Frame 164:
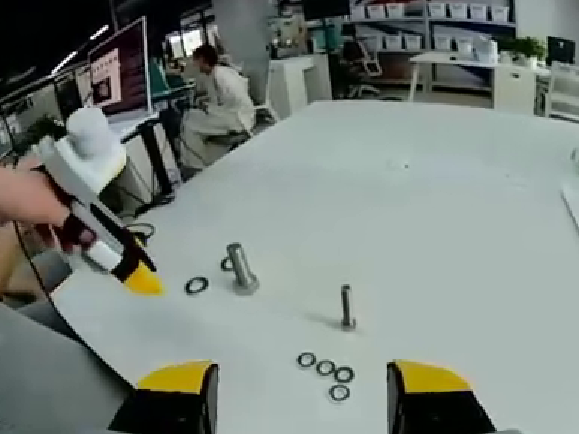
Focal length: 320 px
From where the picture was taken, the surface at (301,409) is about 9.9 inches away.
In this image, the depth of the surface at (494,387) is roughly 8.6 inches.
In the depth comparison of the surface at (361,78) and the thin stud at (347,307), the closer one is the thin stud at (347,307).
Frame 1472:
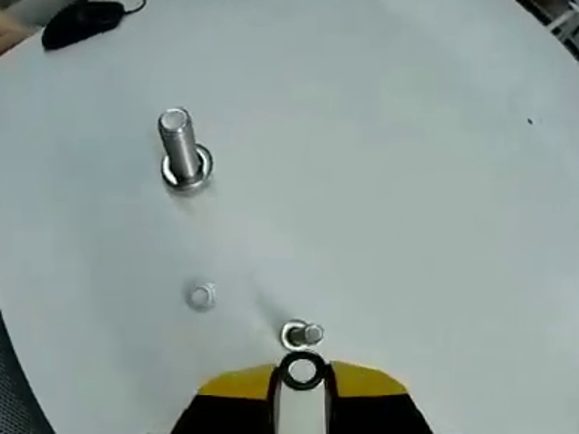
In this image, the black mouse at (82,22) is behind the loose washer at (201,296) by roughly 2.5 inches.
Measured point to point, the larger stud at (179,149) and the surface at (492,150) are 12.0 inches apart.
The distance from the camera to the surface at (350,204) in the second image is 9.1 inches.
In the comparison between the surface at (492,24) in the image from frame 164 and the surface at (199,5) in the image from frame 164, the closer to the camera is the surface at (492,24) in the image from frame 164.
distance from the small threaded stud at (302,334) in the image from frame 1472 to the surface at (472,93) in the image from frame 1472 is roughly 13.2 inches
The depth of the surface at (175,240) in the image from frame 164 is 21.0 inches.
